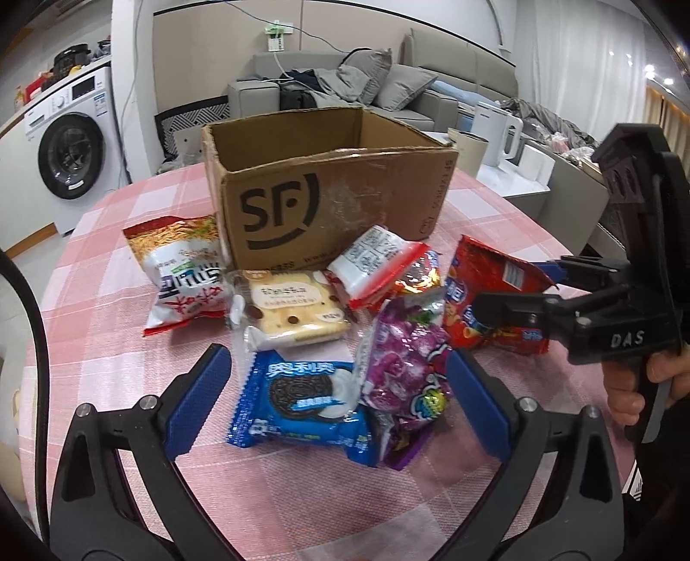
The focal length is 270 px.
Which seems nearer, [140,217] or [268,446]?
[268,446]

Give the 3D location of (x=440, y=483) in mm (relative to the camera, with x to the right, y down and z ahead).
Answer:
(66, 136, 124)

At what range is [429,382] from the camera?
134mm

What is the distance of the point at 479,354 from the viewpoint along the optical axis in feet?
0.63

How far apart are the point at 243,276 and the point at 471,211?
0.33 meters

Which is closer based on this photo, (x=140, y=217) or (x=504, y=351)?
(x=504, y=351)

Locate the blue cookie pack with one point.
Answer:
(302, 404)

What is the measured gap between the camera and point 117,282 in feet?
0.79

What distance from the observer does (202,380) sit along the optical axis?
3.16 inches

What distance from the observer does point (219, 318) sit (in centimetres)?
21.8

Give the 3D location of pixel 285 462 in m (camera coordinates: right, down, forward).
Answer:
(-0.034, 0.120, 0.137)

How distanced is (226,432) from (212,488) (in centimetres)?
4.4

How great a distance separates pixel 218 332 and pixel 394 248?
0.17 meters

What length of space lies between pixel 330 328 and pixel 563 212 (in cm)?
141.0

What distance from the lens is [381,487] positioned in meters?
0.13

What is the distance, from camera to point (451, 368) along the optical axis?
0.10 m

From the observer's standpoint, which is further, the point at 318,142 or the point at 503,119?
the point at 503,119

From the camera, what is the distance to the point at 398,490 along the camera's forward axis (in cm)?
12.4
